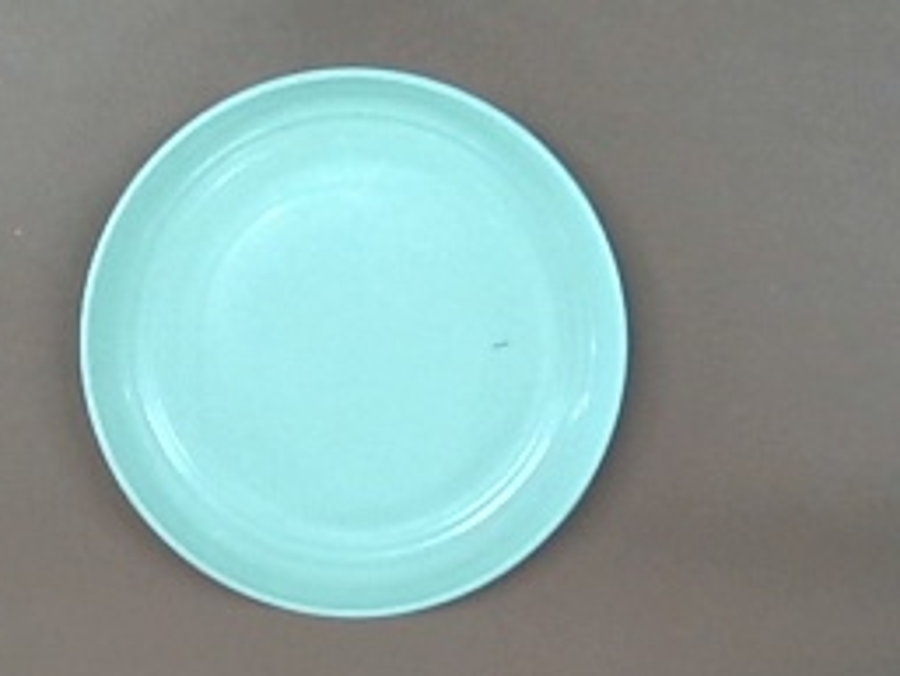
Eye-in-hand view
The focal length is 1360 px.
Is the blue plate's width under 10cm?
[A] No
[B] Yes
A
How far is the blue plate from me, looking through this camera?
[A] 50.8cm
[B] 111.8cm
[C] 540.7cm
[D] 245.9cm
A
